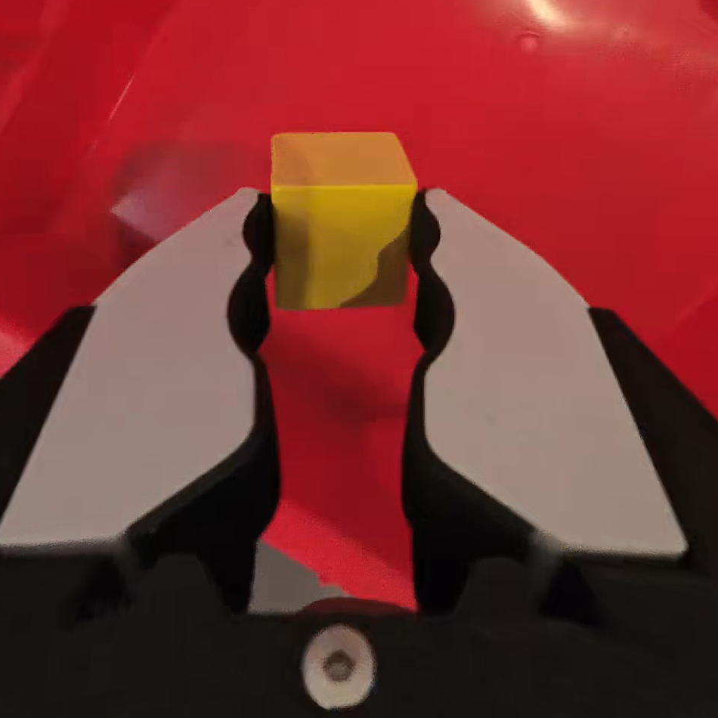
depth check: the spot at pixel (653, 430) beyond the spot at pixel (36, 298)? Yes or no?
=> no
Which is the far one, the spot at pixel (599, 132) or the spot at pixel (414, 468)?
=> spot at pixel (599, 132)
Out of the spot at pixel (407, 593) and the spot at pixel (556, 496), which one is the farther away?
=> spot at pixel (407, 593)
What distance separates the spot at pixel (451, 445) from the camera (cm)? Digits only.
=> 7.5
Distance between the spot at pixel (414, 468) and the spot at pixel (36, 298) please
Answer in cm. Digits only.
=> 13.9
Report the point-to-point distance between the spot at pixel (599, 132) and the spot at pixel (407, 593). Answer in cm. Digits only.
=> 14.4
